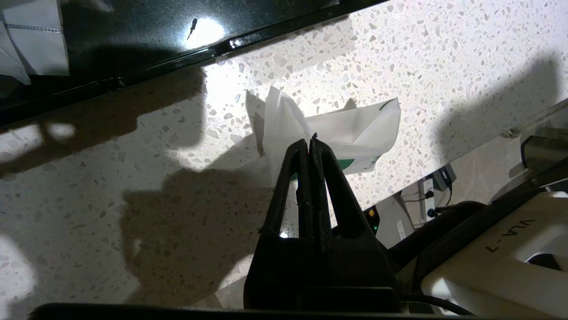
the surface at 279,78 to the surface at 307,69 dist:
2cm
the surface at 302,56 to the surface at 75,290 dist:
18cm
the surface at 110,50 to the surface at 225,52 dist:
5cm
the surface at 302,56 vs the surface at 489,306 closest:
the surface at 302,56
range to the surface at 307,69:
17cm
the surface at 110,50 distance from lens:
13cm
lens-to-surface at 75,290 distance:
15cm
